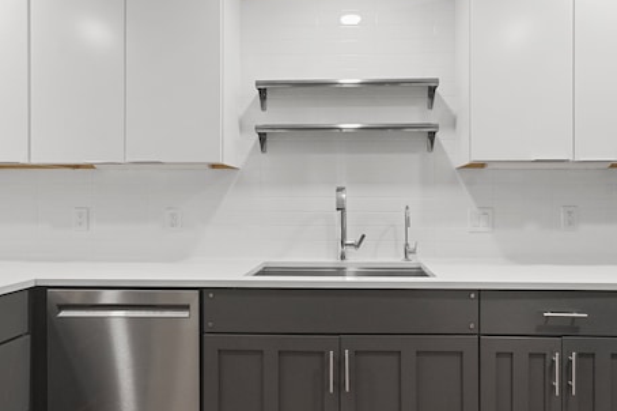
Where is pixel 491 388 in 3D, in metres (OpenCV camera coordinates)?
(0.68, 0.68, 2.14)

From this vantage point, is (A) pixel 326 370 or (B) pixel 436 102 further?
(B) pixel 436 102

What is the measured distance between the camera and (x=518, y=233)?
280 cm

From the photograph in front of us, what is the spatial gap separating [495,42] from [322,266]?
1232mm

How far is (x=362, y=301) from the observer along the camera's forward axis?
7.21 ft

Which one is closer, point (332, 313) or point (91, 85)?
point (332, 313)

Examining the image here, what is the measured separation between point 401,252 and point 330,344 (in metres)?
0.80

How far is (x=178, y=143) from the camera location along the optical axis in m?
2.59

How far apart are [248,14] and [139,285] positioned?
4.71 ft

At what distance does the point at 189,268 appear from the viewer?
101 inches

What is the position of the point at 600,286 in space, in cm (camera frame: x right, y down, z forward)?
(106, 29, 210)

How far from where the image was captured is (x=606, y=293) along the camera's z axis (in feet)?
6.93

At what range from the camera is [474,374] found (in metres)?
2.15

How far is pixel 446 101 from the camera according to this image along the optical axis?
2.85 m

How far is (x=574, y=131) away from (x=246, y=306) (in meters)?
1.52

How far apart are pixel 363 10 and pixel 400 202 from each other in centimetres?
93

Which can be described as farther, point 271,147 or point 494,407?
point 271,147

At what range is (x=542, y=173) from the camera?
279 cm

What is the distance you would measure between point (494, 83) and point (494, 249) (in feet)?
2.63

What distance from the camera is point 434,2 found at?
112 inches

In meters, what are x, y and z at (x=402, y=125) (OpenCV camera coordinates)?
(0.43, -0.36, 2.73)
